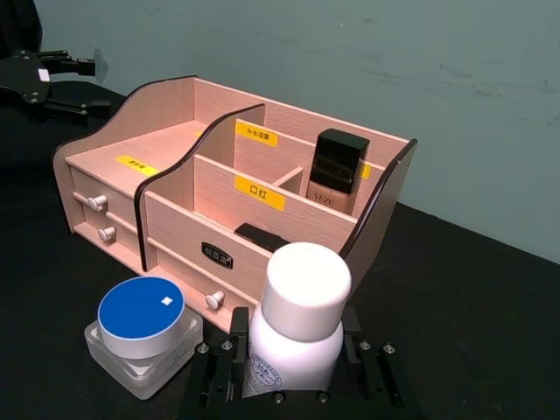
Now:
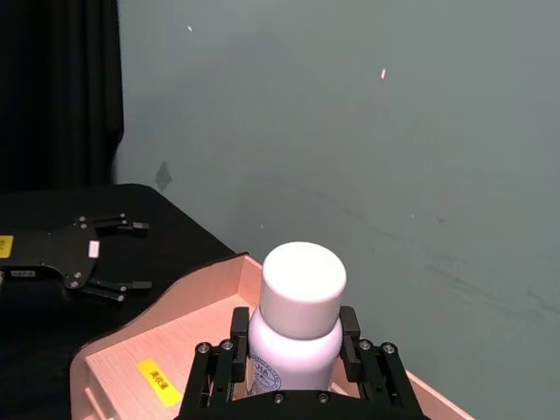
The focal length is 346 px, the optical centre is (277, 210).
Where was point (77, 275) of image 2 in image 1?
[35, 93]
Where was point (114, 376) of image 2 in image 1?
[95, 165]
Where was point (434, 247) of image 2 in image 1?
[363, 50]
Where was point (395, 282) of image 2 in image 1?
[335, 96]
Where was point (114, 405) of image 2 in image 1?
[102, 178]
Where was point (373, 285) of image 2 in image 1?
[317, 106]
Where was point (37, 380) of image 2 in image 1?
[26, 210]
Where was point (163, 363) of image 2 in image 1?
[137, 156]
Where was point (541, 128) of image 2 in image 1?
out of view
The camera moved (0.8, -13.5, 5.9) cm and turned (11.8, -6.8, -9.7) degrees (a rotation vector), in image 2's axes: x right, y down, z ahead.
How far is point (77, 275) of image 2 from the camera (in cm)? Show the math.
Same point in image 1: (35, 93)
Lens distortion: small
Corrected for the turn = (35, 93) rotated by (-11.8, 6.8, 9.7) degrees = (117, 142)
Parallax in y = 142 - 275 = -133 px
Pixels from centre = 142 - 210 = -68 px
Depth = (focal length × move down - pixels from centre × move ahead) / parallax = (346 × (-13.5) - (-68) × 5.9) / (-133) = (-4671 - (-401.2)) / (-133) = -4269.8 / (-133) = 32.1 cm
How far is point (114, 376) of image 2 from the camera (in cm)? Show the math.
Same point in image 1: (95, 165)
Lens distortion: small
Corrected for the turn = (95, 165) rotated by (-11.8, 6.8, 9.7) degrees = (150, 212)
Parallax in y = 212 - 376 = -164 px
Pixels from centre = 212 - 210 = 2 px
Depth = (focal length × move down - pixels from centre × move ahead) / parallax = (346 × (-13.5) - 2 × 5.9) / (-164) = (-4671 - 11.8) / (-164) = -4682.8 / (-164) = 28.6 cm
